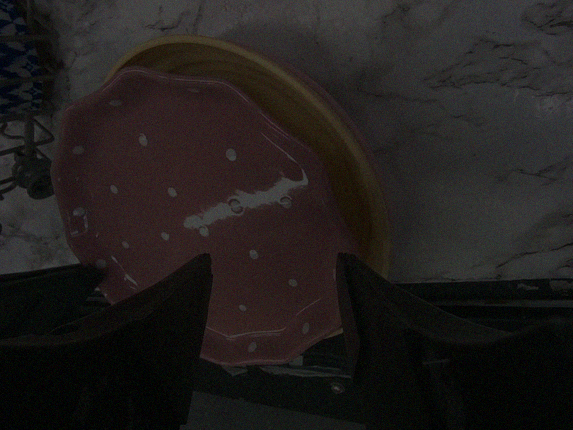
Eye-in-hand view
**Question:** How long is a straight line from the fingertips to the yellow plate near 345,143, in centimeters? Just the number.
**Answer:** 5.9

